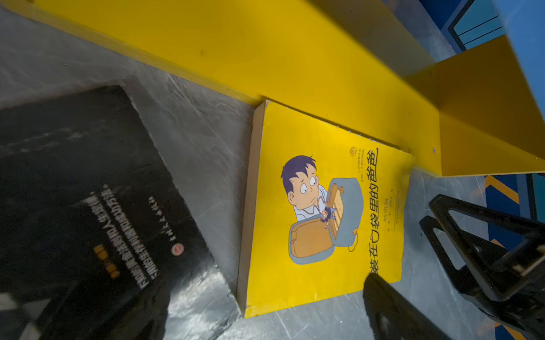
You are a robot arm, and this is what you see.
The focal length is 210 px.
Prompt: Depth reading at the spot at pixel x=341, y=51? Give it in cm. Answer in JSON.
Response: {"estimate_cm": 22.4}

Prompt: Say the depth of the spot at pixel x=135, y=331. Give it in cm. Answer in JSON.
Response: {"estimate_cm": 6.7}

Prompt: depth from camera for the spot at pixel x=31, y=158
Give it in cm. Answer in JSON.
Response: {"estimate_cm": 8.5}

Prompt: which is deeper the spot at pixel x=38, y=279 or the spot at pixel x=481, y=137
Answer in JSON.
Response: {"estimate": "spot at pixel x=481, y=137"}

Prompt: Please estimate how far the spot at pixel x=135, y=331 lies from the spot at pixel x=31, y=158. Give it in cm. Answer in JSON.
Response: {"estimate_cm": 8.1}

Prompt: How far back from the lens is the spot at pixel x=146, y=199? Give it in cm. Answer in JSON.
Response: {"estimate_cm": 10.7}

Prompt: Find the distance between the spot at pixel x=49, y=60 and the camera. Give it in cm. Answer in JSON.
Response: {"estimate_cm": 10.3}

